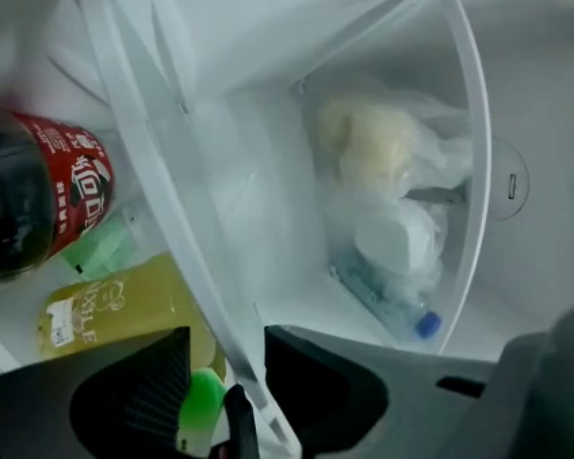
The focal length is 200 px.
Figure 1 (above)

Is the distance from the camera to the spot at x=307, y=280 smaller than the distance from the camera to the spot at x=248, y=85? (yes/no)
No
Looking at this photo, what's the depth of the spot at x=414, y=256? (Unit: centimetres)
24.4 cm
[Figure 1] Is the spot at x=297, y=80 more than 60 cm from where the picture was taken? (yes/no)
No
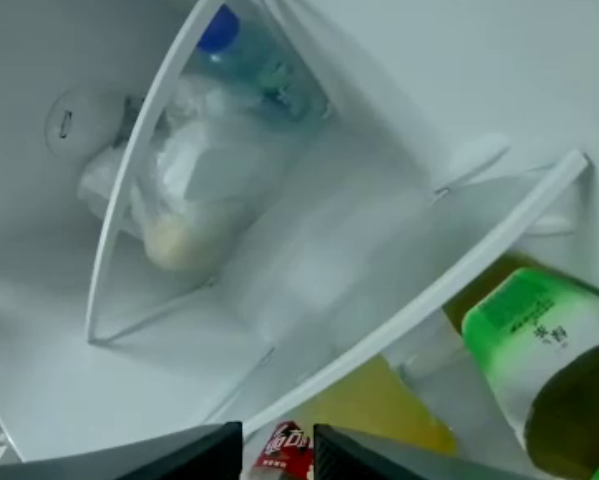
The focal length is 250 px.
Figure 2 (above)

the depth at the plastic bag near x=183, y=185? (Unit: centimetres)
24.6 cm
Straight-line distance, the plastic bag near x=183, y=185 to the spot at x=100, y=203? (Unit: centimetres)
17.5 cm
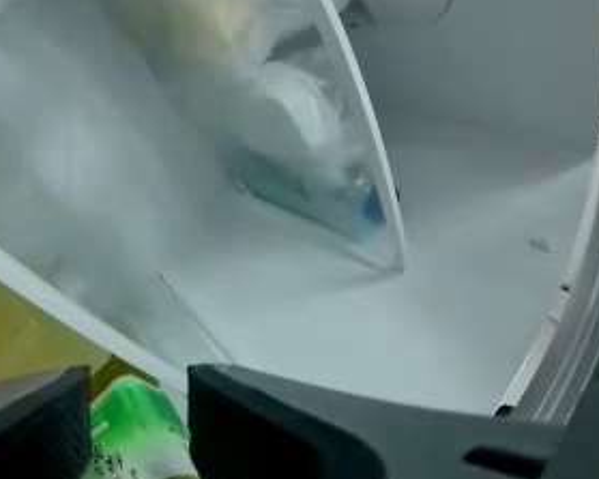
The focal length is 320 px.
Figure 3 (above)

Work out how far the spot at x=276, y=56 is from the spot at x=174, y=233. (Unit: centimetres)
28.9 cm
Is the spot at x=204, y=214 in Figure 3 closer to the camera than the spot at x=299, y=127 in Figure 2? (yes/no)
No
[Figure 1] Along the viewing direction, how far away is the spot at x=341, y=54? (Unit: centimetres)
21.5 cm
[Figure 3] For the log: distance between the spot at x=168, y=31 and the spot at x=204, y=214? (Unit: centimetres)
27.9 cm
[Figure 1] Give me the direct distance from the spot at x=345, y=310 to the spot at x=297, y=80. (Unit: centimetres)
41.0 cm
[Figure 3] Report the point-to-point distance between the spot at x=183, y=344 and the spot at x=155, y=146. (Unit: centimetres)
25.9 cm
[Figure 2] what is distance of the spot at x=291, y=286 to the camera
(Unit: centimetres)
43.8 cm
